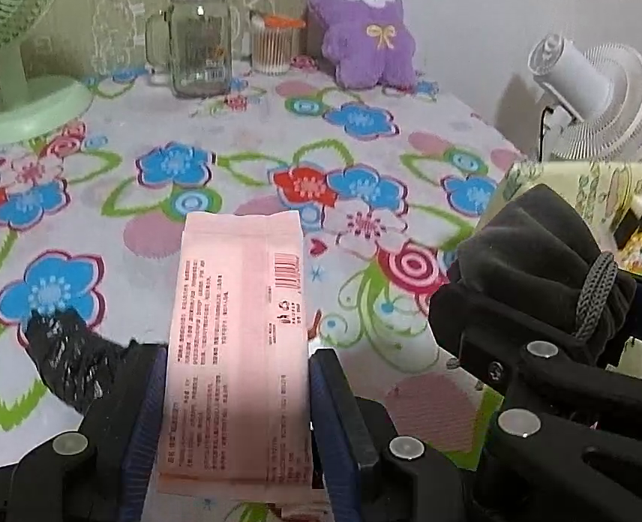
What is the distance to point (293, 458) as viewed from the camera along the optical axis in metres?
0.107

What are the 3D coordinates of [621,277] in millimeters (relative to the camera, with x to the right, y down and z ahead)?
(93, 6, 120)

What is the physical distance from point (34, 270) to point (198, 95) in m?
0.315

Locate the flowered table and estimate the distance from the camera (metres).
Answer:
(154, 196), 0.369 metres

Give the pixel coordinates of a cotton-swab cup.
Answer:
(274, 44)

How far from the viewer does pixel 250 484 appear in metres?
0.103

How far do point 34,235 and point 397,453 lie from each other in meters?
0.343

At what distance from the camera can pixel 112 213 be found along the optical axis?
13.65 inches

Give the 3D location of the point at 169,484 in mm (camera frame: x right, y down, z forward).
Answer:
(-35, 57, 101)

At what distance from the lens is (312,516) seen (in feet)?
0.658

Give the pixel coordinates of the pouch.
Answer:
(529, 263)

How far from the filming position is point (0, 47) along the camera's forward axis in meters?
0.340

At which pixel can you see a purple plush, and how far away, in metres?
[364,15], 0.544 metres

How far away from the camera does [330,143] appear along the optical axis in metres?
0.459

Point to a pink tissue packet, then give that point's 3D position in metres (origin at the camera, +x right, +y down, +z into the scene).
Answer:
(235, 352), at (-0.022, 0.025, 0.120)

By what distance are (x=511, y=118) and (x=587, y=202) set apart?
71.2cm

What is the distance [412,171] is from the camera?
0.437 metres

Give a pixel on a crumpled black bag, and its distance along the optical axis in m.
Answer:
(70, 361), 0.212 m

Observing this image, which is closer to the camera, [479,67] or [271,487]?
[271,487]

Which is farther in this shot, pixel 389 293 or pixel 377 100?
pixel 377 100

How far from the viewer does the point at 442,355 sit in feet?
0.922

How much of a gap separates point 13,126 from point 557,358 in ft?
1.769

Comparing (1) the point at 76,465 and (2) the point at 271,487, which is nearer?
(1) the point at 76,465
